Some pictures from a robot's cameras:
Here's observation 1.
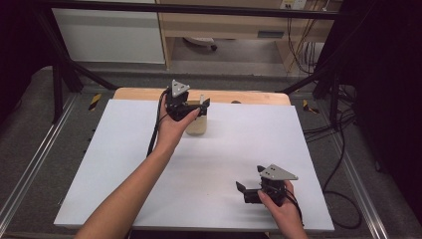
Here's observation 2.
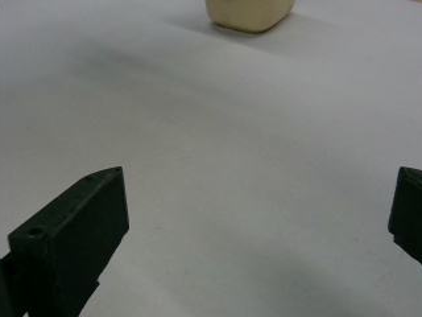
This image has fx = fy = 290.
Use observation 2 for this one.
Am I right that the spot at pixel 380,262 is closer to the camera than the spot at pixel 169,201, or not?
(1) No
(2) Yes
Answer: (2) Yes
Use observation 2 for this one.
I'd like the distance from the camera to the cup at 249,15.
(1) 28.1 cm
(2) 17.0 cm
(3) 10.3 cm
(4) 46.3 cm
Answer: (1) 28.1 cm
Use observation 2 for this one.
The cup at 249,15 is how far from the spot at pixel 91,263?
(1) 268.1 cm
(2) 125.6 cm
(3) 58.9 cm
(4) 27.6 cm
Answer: (4) 27.6 cm
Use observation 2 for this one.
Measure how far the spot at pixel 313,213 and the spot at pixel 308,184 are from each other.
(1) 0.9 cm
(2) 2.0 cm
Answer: (2) 2.0 cm
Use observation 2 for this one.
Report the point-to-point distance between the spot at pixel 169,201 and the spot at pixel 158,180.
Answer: 1.9 cm
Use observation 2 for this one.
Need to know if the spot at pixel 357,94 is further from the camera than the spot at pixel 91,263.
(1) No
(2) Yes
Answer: (2) Yes
